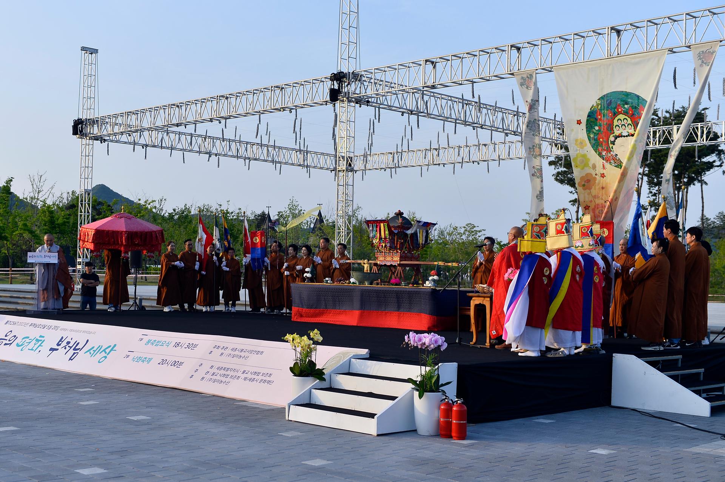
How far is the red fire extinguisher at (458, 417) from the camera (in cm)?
627.7
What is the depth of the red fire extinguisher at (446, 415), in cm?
635.9
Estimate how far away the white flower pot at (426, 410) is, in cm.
646.9
